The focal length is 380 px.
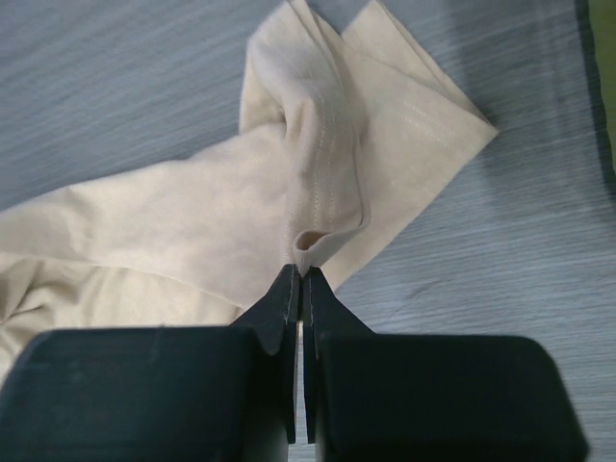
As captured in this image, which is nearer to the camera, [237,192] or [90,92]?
[237,192]

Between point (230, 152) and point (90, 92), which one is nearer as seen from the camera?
point (230, 152)

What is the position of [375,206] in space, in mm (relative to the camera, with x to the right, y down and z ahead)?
(40, -15, 228)

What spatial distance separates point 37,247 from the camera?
28.6 cm

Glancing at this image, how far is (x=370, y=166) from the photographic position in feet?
0.74

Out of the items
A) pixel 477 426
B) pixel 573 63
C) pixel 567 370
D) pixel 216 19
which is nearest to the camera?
pixel 477 426

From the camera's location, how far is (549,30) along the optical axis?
0.640 feet

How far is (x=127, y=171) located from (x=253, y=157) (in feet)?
0.35

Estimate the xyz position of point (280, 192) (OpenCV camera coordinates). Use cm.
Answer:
(-1.8, -2.4, 23.9)

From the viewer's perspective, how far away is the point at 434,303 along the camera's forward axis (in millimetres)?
236

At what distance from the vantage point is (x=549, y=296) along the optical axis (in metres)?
0.22

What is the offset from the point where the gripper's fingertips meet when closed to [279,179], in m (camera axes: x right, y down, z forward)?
(-0.016, -0.050, 0.088)

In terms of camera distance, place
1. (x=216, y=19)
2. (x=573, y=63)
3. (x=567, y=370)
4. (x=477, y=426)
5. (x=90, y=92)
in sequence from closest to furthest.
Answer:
(x=477, y=426) < (x=573, y=63) < (x=567, y=370) < (x=216, y=19) < (x=90, y=92)

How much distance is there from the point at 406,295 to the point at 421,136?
9.8 centimetres

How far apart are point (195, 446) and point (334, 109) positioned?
0.20 metres

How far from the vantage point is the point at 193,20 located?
25.1cm

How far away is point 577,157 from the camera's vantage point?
20.1 centimetres

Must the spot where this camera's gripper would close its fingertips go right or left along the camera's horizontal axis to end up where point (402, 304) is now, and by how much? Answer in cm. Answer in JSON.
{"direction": "right", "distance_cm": 6.3}

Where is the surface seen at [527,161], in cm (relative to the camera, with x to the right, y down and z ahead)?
(12.1, -3.9, 20.8)

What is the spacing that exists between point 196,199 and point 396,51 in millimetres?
159

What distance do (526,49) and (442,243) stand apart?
114 mm

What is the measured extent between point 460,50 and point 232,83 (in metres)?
0.14

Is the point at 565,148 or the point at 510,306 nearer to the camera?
the point at 565,148

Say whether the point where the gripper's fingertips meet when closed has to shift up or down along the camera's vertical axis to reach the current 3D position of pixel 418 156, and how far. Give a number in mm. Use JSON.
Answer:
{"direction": "up", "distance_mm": 61}

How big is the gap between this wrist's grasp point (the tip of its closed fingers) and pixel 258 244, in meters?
0.11

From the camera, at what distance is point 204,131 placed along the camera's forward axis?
10.34 inches

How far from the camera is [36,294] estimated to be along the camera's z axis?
0.989 ft
